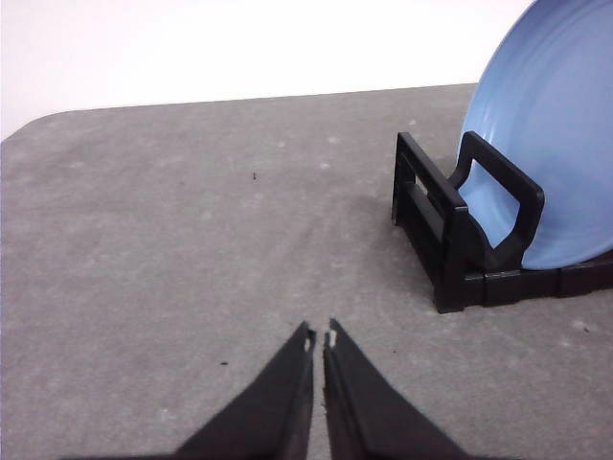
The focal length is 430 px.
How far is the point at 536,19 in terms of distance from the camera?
1.069 feet

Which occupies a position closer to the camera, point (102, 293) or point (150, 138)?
point (102, 293)

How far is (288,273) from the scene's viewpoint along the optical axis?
1.070 feet

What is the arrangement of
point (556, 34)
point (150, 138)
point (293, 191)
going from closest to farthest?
point (556, 34), point (293, 191), point (150, 138)

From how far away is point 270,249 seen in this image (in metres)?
0.352

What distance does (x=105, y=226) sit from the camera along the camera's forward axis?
39.5 centimetres

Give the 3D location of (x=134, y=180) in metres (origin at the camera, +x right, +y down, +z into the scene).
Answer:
(-0.198, -0.052, 0.470)

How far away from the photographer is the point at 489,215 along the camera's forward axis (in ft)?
1.070

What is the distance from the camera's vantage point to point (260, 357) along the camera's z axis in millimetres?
261

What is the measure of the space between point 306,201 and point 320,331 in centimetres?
30.4

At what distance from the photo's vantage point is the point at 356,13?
64.4 centimetres

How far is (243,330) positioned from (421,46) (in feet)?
1.853

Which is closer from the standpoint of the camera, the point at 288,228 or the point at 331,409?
the point at 331,409

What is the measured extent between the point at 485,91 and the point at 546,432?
265 millimetres

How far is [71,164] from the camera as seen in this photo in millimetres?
514

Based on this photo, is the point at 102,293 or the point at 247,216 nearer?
the point at 102,293

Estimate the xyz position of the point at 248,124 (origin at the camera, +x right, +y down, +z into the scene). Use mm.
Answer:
(-97, -145, 600)

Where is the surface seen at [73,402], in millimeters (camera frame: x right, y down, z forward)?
(-136, 96, 243)

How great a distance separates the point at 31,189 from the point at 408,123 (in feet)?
1.468

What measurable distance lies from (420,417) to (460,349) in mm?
197

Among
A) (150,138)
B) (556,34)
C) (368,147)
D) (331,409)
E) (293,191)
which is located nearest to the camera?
(331,409)

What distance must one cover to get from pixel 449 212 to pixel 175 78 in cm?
55.9

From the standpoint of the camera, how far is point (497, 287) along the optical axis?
281 millimetres
